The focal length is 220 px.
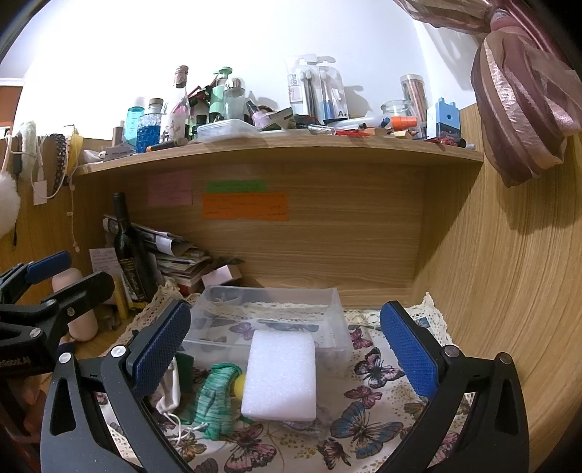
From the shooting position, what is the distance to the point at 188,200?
1.698ft

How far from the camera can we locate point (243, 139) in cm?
26.0

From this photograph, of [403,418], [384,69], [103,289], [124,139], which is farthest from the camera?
[384,69]

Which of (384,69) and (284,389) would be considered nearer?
(284,389)

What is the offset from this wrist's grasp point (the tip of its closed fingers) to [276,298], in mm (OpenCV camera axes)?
(-18, 73, 299)

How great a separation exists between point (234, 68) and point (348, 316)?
0.653 meters

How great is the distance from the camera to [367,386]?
0.277 metres

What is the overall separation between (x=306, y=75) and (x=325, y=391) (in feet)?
1.862

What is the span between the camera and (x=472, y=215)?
261 millimetres

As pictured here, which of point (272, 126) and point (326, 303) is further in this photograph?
point (326, 303)

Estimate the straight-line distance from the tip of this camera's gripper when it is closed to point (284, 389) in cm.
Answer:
14.3

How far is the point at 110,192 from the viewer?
452 millimetres

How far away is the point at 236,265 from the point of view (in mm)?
539

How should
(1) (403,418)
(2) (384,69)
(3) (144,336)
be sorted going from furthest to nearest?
1. (2) (384,69)
2. (1) (403,418)
3. (3) (144,336)

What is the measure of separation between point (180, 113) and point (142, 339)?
1.180ft

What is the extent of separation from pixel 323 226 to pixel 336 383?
32.5 cm

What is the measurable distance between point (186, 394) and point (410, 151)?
17.53 inches

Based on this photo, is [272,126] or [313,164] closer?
[272,126]

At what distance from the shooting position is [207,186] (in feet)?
1.648

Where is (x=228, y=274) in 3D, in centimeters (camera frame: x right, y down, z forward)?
(-12.4, 7.0, 47.4)

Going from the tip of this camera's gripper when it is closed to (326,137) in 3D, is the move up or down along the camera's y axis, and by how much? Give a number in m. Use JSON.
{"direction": "up", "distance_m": 0.162}

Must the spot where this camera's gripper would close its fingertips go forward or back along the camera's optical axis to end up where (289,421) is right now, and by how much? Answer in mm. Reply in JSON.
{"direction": "forward", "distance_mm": 53}

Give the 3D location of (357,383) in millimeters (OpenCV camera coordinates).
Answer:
(112, 220, 287)

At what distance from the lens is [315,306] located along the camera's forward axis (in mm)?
438

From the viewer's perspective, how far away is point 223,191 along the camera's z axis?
501 mm

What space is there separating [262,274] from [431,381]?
19.80 inches

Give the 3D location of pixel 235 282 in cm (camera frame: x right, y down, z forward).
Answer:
(-11.7, 9.7, 51.5)
